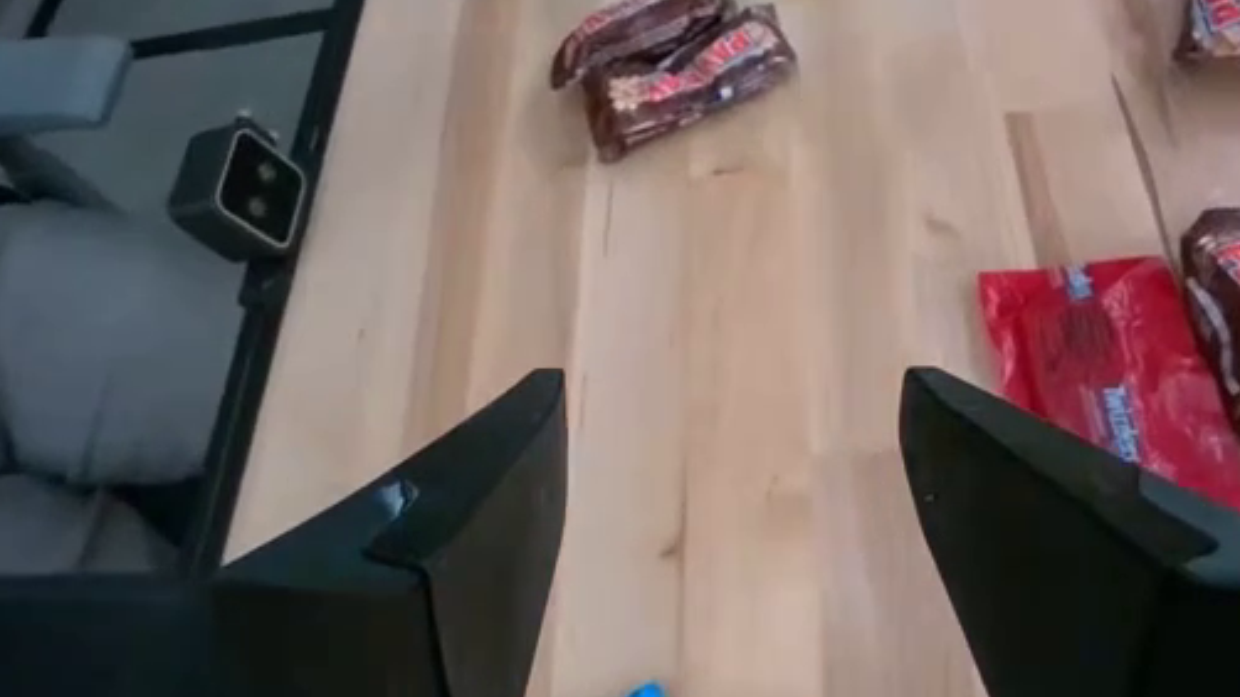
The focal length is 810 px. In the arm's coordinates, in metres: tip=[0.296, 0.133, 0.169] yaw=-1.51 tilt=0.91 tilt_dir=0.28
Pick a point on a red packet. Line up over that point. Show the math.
Red packet: pixel (1110, 384)
Going straight down, the gripper lands at: (867, 595)
Gap right in the image ≈ 0.085 m
Gap up in the image ≈ 0.059 m
Image right, in the arm's axes = (cos(yaw), sin(yaw)) = (cos(-1.51), sin(-1.51)) = (0.061, -0.998)
Image up, in the arm's axes = (-sin(yaw), cos(yaw)) = (0.998, 0.061)
Move = gap right · image right + gap up · image up = 0.085 · (0.061, -0.998) + 0.059 · (0.998, 0.061) = (0.064, -0.081) m
Goal = tip + move = (0.296, 0.133) + (0.064, -0.081) = (0.360, 0.052) m
Length of the move = √(0.064² + (-0.081)²) = 0.103 m
Lined up before moving (within 0.02 m)? 0.103 ≥ 0.02, so no
